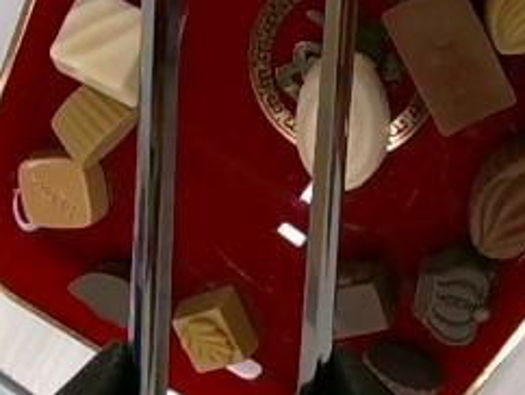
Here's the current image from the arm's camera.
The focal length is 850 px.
1. Splitting the image with a vertical line between the chocolate at x=454, y=278 and the tan block at x=213, y=328, is the chocolate at x=454, y=278 in the right or left part?
Right.
2. If you edit the photo so the tan block at x=213, y=328 and the chocolate at x=454, y=278 trade places, would the tan block at x=213, y=328 then be on the right or left of the chocolate at x=454, y=278?
Right.
